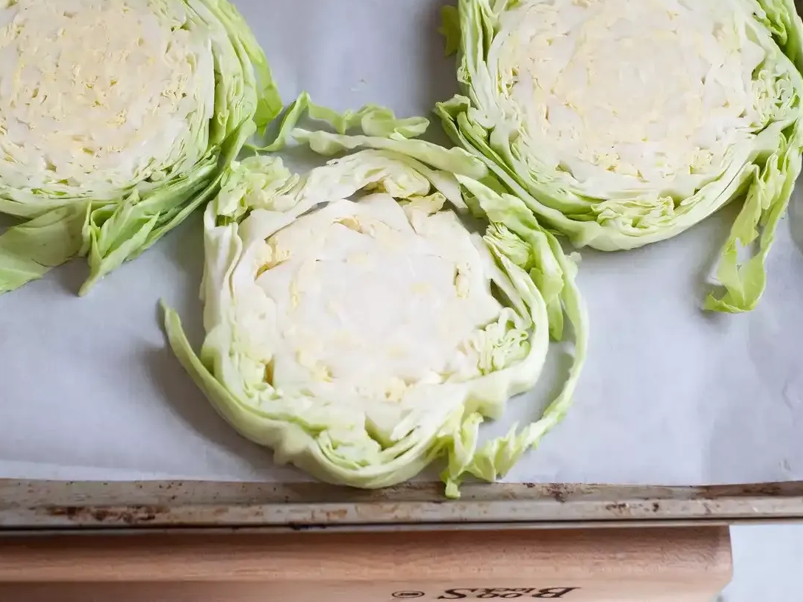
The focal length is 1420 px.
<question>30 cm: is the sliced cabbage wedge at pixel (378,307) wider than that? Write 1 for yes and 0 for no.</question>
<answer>0</answer>
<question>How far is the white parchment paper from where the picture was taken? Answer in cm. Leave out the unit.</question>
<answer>57.9</answer>
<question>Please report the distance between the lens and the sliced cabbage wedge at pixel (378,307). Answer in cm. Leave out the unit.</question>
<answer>59.0</answer>
